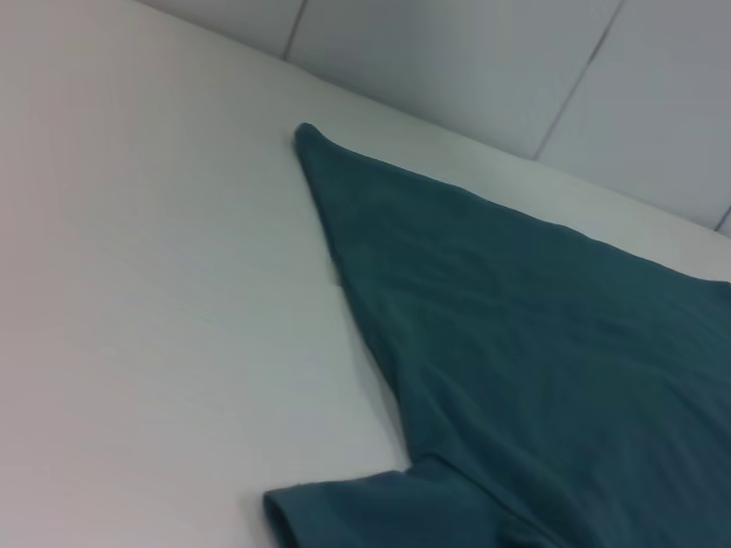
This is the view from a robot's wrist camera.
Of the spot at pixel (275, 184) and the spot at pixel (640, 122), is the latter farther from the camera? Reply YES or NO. YES
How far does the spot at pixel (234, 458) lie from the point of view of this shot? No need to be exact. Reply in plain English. Close to 0.25 metres.
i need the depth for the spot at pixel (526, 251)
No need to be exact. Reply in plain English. About 0.63 metres from the camera.
